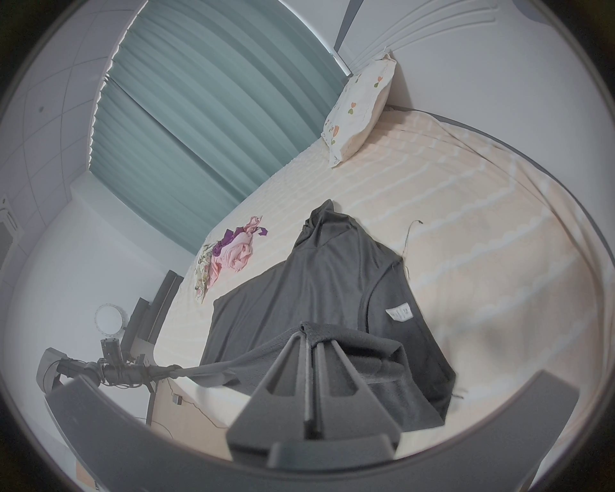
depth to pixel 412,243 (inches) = 9.2
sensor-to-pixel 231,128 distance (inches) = 49.7
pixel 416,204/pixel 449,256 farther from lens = pixel 416,204
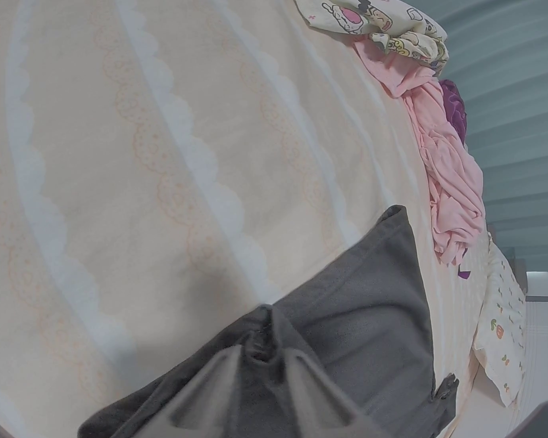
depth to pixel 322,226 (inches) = 5.3
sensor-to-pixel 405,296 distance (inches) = 6.5
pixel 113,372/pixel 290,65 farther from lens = pixel 290,65
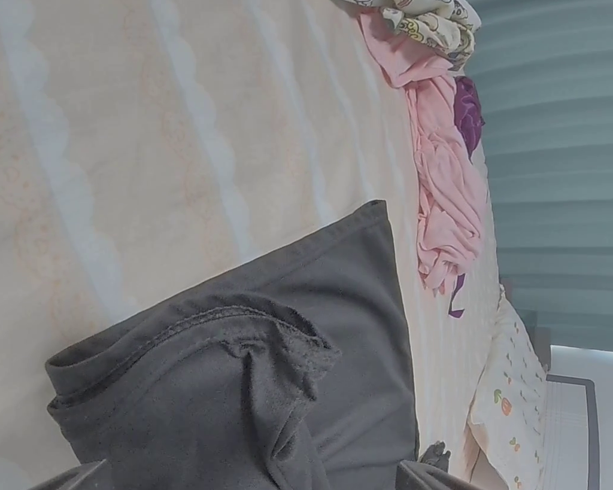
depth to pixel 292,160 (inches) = 8.0
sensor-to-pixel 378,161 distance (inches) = 12.1
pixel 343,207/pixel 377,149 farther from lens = pixel 377,149
